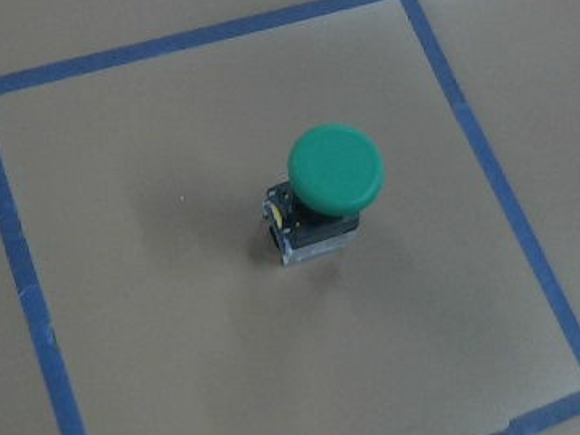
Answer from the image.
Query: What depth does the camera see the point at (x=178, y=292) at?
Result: About 34.8 centimeters.
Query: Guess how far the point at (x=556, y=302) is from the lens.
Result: About 37.5 centimeters.
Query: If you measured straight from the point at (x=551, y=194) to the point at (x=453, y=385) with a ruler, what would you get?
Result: About 11.9 centimeters.
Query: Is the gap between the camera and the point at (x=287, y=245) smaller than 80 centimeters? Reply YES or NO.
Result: YES.
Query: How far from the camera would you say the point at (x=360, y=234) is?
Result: About 37.2 centimeters.
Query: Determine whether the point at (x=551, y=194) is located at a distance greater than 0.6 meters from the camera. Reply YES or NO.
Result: NO.
